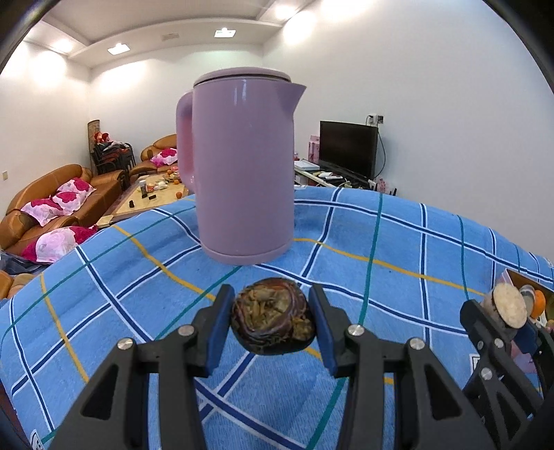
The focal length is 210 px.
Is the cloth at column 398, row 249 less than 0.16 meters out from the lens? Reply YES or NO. NO
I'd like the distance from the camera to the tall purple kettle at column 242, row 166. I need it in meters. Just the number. 0.211
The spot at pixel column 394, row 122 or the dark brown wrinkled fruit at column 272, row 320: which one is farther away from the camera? spot at pixel column 394, row 122
